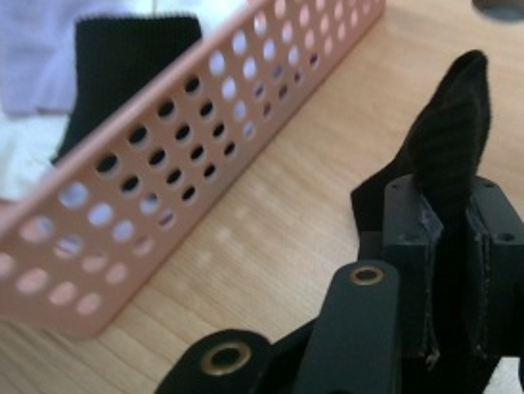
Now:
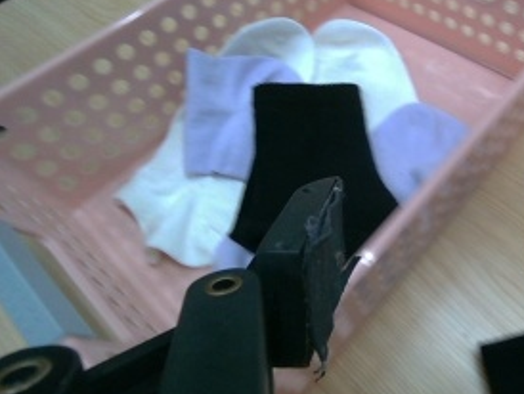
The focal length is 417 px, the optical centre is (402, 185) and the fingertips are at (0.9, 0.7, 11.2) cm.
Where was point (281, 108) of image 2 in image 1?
[108, 40]
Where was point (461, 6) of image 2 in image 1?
out of view
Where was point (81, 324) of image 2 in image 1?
out of view
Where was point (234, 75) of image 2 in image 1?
[56, 14]
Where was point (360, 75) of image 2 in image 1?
[199, 8]
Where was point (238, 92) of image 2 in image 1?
[61, 31]
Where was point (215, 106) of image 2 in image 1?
[33, 43]
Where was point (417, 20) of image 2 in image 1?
out of view
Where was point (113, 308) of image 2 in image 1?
out of view
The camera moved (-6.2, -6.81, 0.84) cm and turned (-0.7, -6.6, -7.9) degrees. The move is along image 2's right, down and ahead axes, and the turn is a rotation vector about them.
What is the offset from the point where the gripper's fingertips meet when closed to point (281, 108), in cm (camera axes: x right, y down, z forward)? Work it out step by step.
Match in image 1: (108, 40)
Lens distortion: small
With the camera's turn undone = (108, 40) rotated by (0.7, 6.6, 7.9) degrees = (194, 11)
Parallax in y = 11 - 108 = -97 px
Pixels from centre = 11 - 185 = -174 px
Depth = (focal length * move down - pixels from centre * move ahead) / parallax = (417 * (-6.81) - (-174) * 0.84) / (-97) = (-2839.77 - (-146.16)) / (-97) = -2693.61 / (-97) = 27.8 cm
Right of the camera = (x - centre x) * depth / focal length = (281 - 402) * 27.8 / 417 = -8.1 cm
Down from the camera = (y - centre y) * depth / focal length = (108 - 185) * 27.8 / 417 = -5.1 cm
From the fingertips = (right, down, depth) - fingertips = (-8.1, -5.1, 27.8) - (0.9, 0.7, 11.2) = (-9.0, -5.8, 16.6) cm
Would the fingertips close on that exact spot? no
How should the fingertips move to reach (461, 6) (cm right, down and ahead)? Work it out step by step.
Match in image 1: out of view, so can't triangulate
Depth by eye: about 29.2 cm
Right of the camera = (x - centre x) * depth / focal length = (461 - 402) * 29.2 / 417 = 4.1 cm
Down from the camera = (y - centre y) * depth / focal length = (6 - 185) * 29.2 / 417 = -12.5 cm
From the fingertips = (right, down, depth) - fingertips = (4.1, -12.5, 29.2) - (0.9, 0.7, 11.2) = (3.2, -13.2, 18.0) cm
Would the fingertips close on that exact spot? no
